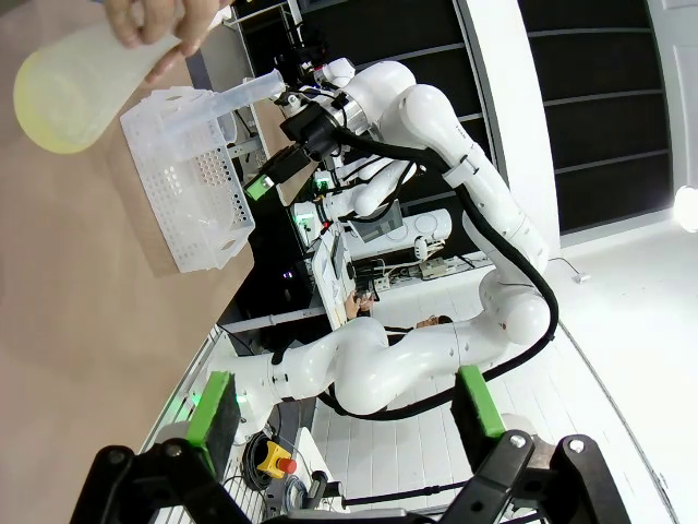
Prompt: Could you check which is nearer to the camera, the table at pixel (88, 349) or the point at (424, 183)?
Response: table at pixel (88, 349)

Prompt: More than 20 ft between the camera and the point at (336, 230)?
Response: no

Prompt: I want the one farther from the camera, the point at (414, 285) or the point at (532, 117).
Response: point at (414, 285)

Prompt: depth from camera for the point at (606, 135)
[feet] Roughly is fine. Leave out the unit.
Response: 13

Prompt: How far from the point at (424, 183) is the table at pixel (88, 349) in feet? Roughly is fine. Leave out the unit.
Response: 15

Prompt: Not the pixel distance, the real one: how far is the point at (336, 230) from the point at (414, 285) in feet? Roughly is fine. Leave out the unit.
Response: 8

